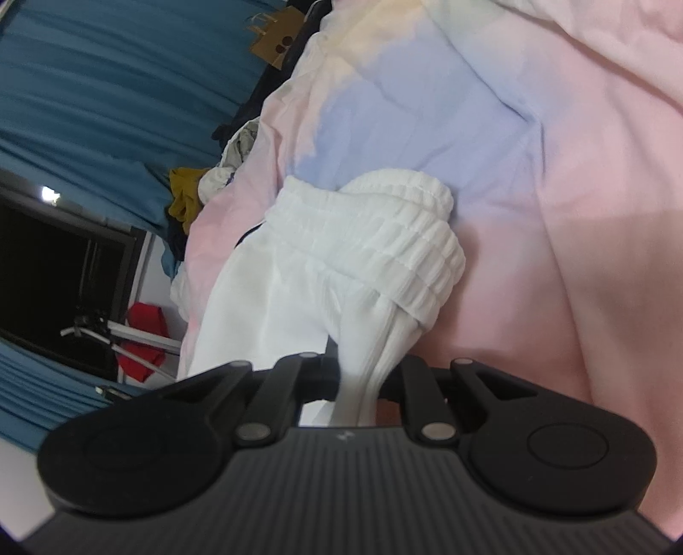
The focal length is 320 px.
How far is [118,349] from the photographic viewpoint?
115.5 cm

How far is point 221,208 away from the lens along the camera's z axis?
495 mm

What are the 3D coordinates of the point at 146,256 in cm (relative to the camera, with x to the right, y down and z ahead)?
(-102.7, -5.6, 139.2)

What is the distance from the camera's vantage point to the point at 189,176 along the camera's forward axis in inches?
43.97

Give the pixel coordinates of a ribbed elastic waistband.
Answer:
(397, 238)

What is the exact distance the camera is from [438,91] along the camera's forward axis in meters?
0.21

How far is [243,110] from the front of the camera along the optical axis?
1.29 metres

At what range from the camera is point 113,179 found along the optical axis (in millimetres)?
1152

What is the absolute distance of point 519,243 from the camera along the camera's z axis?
0.13m

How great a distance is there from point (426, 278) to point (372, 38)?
0.30 metres

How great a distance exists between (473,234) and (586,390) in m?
0.09

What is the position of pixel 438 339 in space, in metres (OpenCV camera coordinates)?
(0.044, 0.035, 0.149)

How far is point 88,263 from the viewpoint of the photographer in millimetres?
1369

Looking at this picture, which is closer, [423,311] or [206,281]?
[423,311]

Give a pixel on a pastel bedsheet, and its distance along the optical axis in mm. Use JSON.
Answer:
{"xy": [555, 191], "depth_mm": 118}

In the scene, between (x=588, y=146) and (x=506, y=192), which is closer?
(x=588, y=146)

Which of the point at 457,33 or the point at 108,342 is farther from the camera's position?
the point at 108,342

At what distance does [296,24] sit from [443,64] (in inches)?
51.16

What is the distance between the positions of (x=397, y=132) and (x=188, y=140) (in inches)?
57.06
